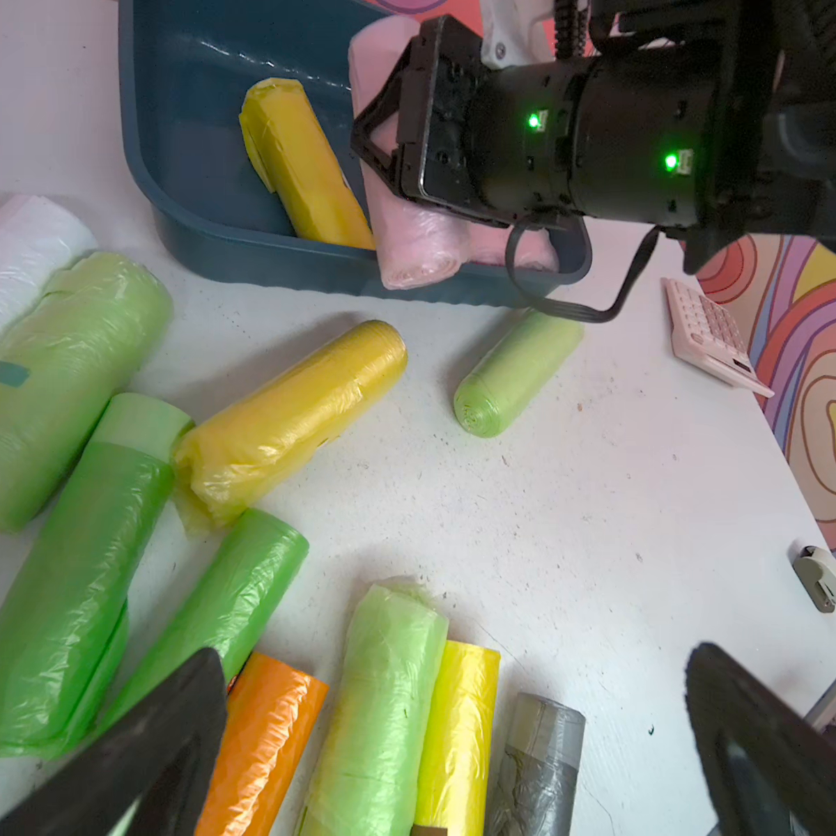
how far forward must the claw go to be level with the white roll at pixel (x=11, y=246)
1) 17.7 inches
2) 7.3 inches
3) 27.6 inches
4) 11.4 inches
2
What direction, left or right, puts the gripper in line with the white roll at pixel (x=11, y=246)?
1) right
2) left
2
